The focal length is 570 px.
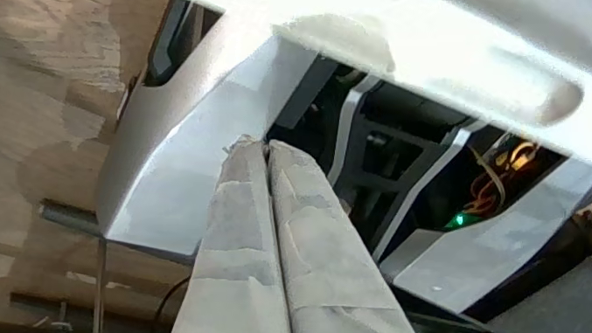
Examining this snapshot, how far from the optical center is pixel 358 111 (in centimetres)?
65.3

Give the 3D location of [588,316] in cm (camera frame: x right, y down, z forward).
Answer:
(49.8, 26.1, 104.3)

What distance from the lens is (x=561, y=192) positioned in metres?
0.727

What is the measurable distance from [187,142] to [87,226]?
1.748ft

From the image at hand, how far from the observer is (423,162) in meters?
0.711

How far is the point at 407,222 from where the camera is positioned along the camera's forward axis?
31.46 inches

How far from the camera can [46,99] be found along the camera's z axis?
85.6 centimetres

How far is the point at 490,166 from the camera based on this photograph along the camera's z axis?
2.415 feet

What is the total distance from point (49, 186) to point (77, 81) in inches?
10.07

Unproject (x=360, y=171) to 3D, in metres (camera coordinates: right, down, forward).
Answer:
(0.076, 0.007, 0.707)

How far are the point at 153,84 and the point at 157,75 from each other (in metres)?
0.012

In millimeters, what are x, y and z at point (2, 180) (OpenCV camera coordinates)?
(-532, 25, 971)

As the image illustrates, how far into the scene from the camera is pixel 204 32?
0.535 meters

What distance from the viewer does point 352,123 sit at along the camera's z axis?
2.170ft

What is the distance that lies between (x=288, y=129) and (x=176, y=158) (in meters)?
0.130

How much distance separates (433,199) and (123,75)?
18.87 inches

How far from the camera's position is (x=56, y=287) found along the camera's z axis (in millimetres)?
1186
